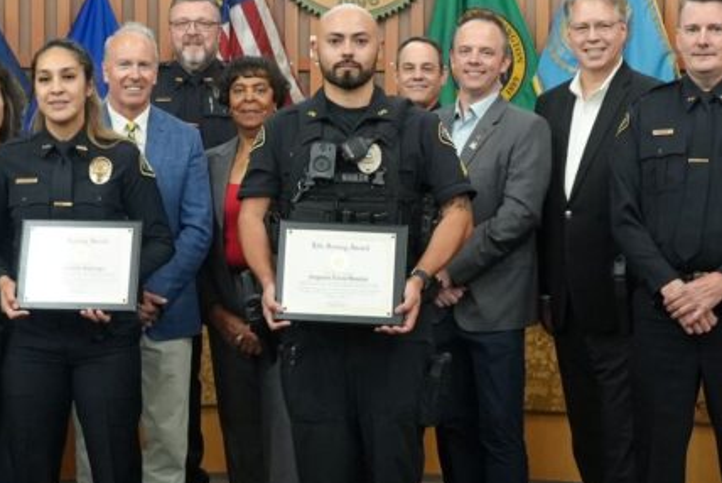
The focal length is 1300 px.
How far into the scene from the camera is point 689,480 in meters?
5.49

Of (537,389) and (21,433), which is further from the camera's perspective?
(537,389)

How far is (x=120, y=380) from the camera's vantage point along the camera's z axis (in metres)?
3.58

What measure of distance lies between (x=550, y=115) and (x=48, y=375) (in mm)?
1822

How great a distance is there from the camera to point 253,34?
7.02 meters

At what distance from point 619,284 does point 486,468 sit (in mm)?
800

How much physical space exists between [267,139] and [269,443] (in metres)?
1.12

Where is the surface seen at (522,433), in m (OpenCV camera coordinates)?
(0.51, 0.60, 4.11)

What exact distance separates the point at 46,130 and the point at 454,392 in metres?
1.54

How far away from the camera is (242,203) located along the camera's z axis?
351 cm

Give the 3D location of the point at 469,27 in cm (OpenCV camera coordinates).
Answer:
(34, -67, 415)

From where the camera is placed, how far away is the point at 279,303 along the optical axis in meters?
3.30

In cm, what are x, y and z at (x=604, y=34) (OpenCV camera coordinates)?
(74, -63, 402)

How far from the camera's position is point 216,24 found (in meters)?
4.98

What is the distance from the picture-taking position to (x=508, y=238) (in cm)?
401

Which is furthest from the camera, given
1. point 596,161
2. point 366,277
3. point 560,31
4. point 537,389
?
point 560,31

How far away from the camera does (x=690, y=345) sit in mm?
3660

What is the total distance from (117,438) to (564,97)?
1.81 meters

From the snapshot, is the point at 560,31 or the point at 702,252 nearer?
the point at 702,252

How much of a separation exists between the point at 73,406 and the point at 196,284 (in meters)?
0.58

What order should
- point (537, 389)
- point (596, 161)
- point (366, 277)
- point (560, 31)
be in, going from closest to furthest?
1. point (366, 277)
2. point (596, 161)
3. point (537, 389)
4. point (560, 31)

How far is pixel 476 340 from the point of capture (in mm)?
4090

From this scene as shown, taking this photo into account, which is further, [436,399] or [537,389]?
[537,389]
